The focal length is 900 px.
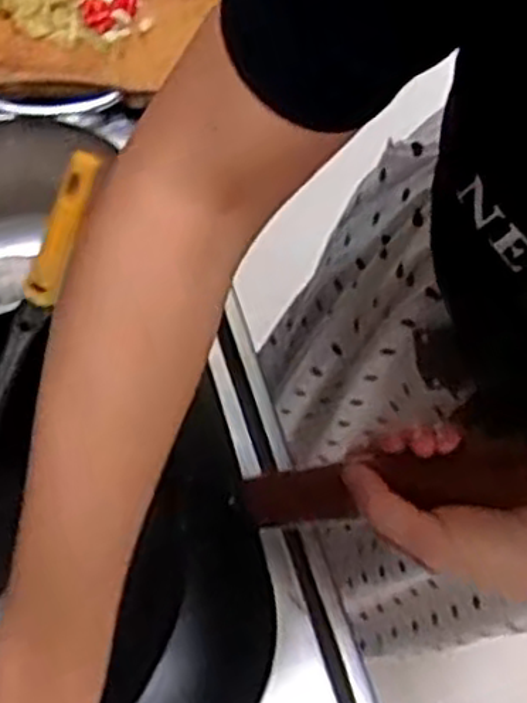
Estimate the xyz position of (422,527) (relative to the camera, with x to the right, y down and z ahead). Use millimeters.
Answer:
(71, 77, 423)

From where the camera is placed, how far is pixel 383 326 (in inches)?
24.16

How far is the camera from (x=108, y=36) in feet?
2.093

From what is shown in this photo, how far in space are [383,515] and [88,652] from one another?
0.145 meters

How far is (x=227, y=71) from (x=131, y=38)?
1.197 feet

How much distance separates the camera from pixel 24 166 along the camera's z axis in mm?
702

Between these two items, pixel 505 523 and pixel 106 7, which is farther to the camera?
pixel 106 7

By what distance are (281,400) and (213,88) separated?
512 millimetres

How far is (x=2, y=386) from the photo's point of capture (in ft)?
2.074

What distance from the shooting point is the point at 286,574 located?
1.833 feet

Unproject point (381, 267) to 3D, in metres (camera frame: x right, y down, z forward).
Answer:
(0.079, -0.058, 0.609)

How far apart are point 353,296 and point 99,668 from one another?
13.67 inches

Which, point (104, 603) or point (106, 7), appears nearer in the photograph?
point (104, 603)

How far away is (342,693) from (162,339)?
272 millimetres

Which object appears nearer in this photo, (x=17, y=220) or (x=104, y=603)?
(x=104, y=603)

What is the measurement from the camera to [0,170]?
2.296 ft

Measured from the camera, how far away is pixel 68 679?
37.4 cm

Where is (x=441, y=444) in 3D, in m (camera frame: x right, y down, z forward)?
(0.081, 0.041, 0.427)

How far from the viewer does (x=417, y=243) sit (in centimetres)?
56.8

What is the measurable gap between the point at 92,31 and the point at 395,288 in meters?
0.291

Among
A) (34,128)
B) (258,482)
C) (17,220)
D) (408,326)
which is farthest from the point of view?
(17,220)

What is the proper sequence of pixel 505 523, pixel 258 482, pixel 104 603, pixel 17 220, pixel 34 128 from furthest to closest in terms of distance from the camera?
pixel 17 220 > pixel 34 128 > pixel 258 482 > pixel 505 523 > pixel 104 603

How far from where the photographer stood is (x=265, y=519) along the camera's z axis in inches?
18.95
